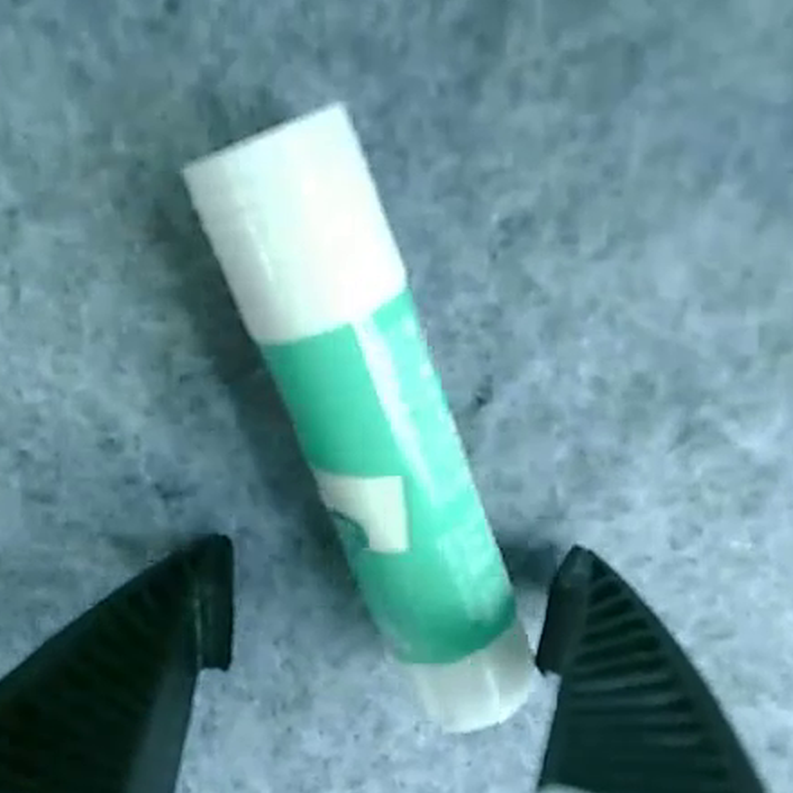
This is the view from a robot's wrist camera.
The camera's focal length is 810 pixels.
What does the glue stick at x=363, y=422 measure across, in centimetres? 1.9
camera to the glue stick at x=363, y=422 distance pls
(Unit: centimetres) 9.6
